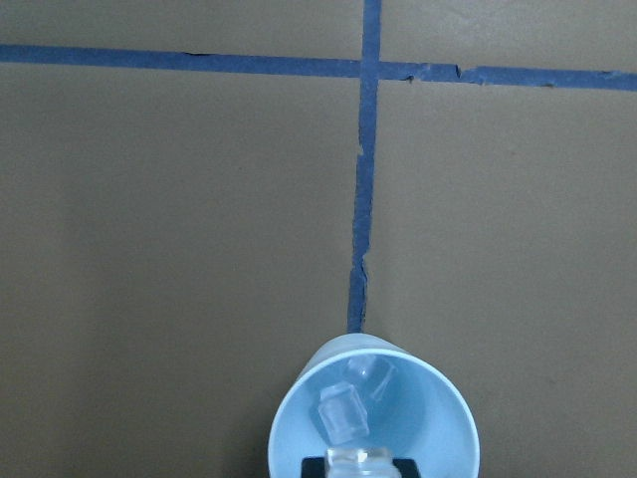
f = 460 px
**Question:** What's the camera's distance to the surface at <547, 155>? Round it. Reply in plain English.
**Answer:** 10 inches from the camera.

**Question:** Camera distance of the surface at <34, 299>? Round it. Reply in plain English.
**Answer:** That's 10 inches.

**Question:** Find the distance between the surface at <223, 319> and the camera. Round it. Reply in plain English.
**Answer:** I'd say 10 inches.

